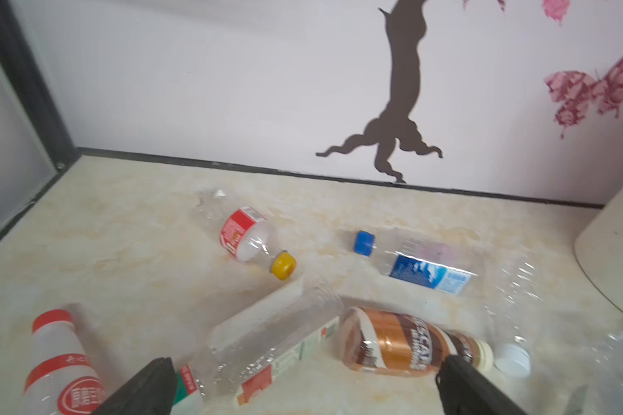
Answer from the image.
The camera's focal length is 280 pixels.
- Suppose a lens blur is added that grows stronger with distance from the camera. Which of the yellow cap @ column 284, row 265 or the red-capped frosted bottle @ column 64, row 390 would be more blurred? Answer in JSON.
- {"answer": "the yellow cap"}
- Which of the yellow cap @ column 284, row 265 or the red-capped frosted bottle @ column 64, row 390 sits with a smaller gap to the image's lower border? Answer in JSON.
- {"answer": "the red-capped frosted bottle"}
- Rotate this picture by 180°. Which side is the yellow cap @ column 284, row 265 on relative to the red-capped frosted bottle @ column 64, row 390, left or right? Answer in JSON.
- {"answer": "left"}
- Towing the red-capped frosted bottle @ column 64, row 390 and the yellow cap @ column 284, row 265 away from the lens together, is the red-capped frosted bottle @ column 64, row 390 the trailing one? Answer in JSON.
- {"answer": "yes"}
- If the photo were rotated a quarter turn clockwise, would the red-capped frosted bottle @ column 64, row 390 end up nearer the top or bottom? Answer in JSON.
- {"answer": "top"}
